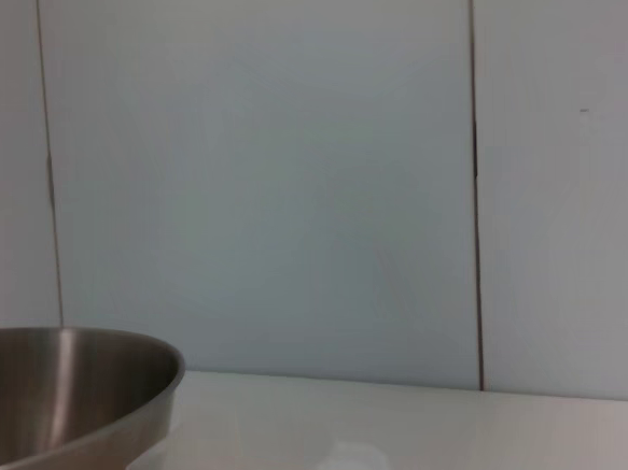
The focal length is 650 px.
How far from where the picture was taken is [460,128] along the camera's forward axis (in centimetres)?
49.4

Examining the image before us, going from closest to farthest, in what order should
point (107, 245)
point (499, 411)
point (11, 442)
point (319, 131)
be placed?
point (11, 442) → point (499, 411) → point (319, 131) → point (107, 245)

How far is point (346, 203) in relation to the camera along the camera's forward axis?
531 millimetres

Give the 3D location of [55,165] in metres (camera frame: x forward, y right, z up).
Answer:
(0.620, -0.244, 0.066)

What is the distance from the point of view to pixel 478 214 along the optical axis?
497 millimetres

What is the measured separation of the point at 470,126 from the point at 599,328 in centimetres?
17.5

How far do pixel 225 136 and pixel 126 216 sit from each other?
4.97 inches

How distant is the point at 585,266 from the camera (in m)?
0.477

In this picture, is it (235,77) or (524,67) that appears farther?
(235,77)

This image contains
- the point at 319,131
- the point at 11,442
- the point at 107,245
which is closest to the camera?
the point at 11,442

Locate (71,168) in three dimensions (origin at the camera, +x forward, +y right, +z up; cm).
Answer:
(61.5, -22.7, 6.3)

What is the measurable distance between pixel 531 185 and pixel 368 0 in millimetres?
188

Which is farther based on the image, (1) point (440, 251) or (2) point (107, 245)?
(2) point (107, 245)

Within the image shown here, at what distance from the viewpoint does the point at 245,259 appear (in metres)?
0.568

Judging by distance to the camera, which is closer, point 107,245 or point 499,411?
point 499,411

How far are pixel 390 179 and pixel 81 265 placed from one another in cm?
31.2

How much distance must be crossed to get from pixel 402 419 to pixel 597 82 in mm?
272

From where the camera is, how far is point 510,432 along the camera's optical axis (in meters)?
0.428

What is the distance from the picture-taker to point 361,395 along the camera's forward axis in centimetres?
51.1

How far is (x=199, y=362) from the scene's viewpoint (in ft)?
1.957

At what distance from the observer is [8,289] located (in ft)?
2.162

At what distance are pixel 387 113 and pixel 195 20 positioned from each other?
18.5 cm

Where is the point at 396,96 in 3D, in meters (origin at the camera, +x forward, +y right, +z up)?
(0.507, 0.064, 0.108)
